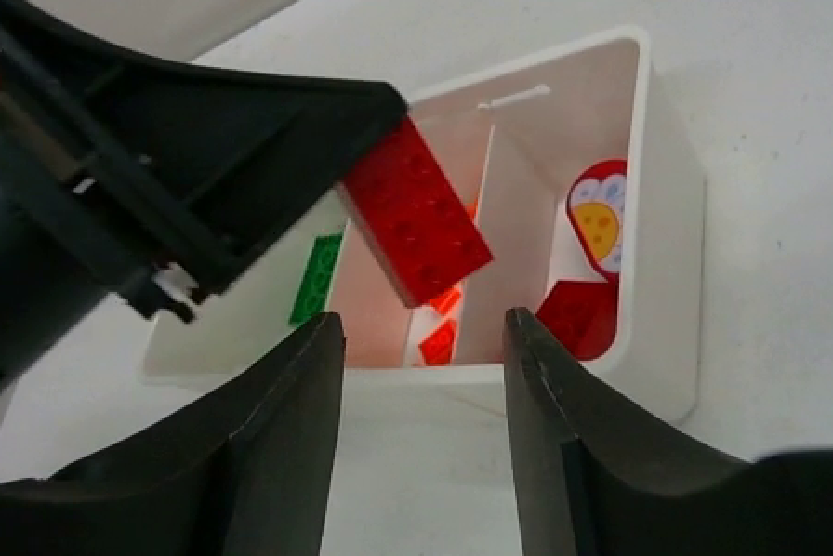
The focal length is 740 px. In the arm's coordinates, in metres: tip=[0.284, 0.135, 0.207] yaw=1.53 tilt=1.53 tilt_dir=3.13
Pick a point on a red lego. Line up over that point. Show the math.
Red lego: pixel (417, 229)
Spot straight below the gripper: (750, 525)
Gap right in the image ≈ -0.040 m
Gap up in the image ≈ 0.069 m
Image right, in the arm's axes = (cos(yaw), sin(yaw)) = (cos(1.53), sin(1.53)) = (0.041, 0.999)
Image up, in the arm's axes = (-sin(yaw), cos(yaw)) = (-0.999, 0.041)
Move = gap right × image right + gap up × image up = -0.040 × (0.041, 0.999) + 0.069 × (-0.999, 0.041) = (-0.071, -0.037) m
Target = tip + move = (0.284, 0.135) + (-0.071, -0.037) = (0.213, 0.098) m
Distance to move = √((-0.071)² + (-0.037)²) = 0.080 m
Already lined up (within 0.02 m)? 0.080 ≥ 0.02, so no
